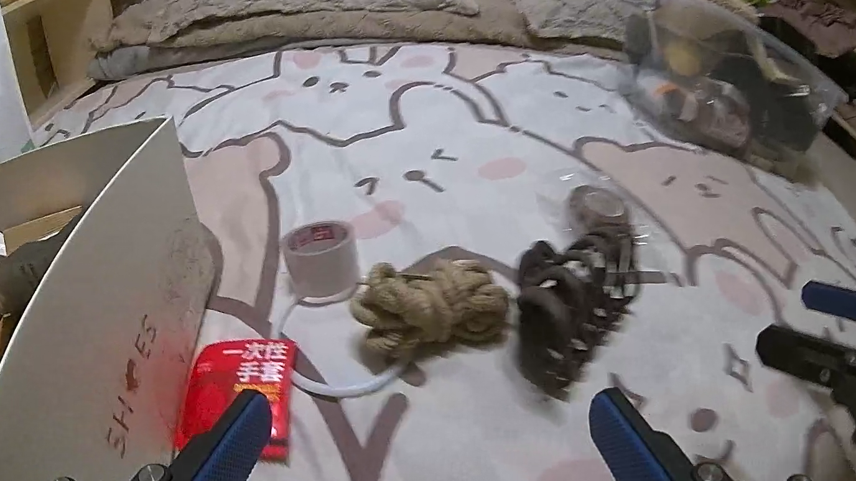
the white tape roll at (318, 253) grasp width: 4.1 centimeters.
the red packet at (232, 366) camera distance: 17.7 centimeters.
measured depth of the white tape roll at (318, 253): 20.0 centimeters.
